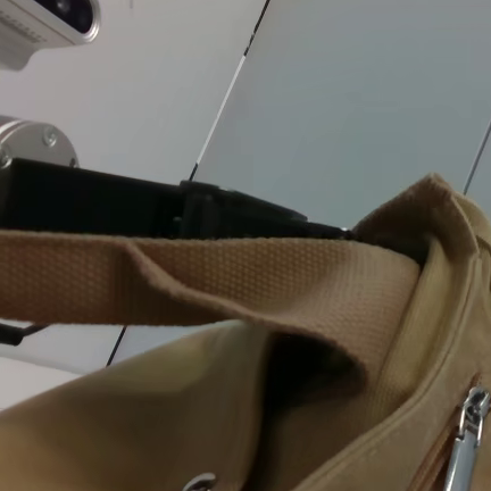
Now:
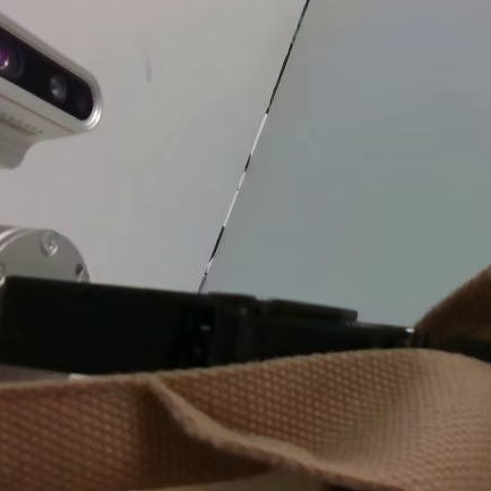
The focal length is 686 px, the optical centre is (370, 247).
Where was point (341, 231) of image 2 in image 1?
[312, 172]
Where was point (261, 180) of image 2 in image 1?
[237, 119]
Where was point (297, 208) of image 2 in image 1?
[270, 148]
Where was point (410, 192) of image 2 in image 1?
[380, 138]
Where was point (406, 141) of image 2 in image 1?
[379, 88]
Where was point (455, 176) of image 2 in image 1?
[423, 125]
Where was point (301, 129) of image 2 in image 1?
[279, 70]
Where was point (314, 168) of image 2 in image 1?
[289, 110]
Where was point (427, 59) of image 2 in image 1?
[405, 8]
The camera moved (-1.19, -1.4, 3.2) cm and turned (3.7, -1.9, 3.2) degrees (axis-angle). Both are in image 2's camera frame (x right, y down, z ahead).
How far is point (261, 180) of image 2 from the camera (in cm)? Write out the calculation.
Same point in image 1: (237, 119)
Lens distortion: small
With the camera's turn undone = (237, 119) rotated by (-3.7, 1.9, -3.2) degrees = (256, 172)
Shift in y = 172 - 180 = -8 px, too small to triangulate
Depth ~ 87.3 cm
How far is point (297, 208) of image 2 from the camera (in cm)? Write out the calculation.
Same point in image 1: (270, 148)
Lens distortion: small
With the camera's turn undone = (270, 148) rotated by (-3.7, 1.9, -3.2) degrees = (290, 198)
Shift in y = 198 - 208 = -10 px
Pixels from centre = 198 - 247 = -49 px
Depth = (focal length * move down - pixels from centre * move ahead) / shift = (686 * (-1.4) - (-49) * 3.2) / (-10) = (-960.4 - (-156.8)) / (-10) = -803.6 / (-10) = 80.4 cm
